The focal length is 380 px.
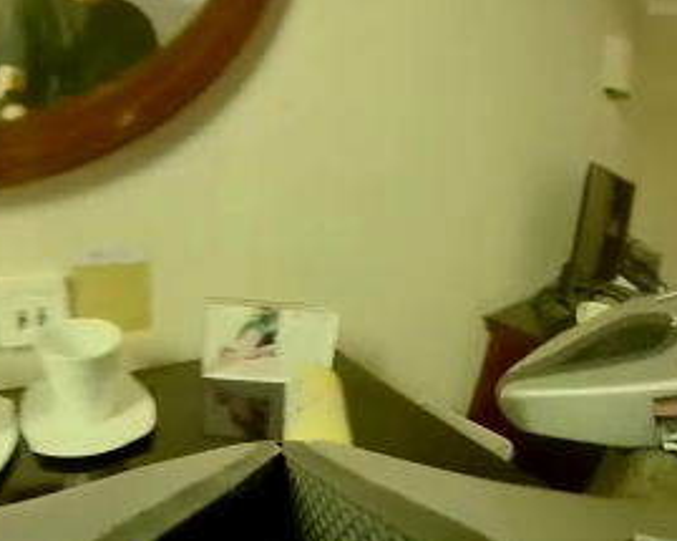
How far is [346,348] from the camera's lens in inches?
29.50

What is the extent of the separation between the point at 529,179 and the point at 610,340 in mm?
1100

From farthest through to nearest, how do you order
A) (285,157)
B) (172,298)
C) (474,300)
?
1. (474,300)
2. (285,157)
3. (172,298)

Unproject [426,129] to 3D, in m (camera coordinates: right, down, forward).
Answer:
(0.181, -0.280, 0.734)

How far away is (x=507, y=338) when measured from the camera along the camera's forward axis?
1.064 m

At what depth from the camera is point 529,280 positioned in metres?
1.343

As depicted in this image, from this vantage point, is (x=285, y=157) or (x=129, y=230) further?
(x=285, y=157)

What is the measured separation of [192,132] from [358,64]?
12.25 inches

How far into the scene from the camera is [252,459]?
3.81 inches

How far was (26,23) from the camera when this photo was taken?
26.4 centimetres

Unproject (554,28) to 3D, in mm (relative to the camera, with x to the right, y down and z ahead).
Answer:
(755, -790, 1083)

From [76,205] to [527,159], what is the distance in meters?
1.166

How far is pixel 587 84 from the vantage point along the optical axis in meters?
1.403

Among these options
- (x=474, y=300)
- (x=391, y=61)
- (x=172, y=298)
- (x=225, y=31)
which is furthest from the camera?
(x=474, y=300)

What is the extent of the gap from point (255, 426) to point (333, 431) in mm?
114

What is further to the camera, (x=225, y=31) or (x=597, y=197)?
(x=597, y=197)

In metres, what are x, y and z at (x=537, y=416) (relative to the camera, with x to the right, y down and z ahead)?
(0.092, 0.067, 0.165)

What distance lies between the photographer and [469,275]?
1006 millimetres

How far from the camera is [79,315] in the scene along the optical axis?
1.318ft

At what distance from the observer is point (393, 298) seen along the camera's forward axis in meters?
0.806

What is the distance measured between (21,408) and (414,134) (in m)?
0.758

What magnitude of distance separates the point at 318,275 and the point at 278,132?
0.817 feet
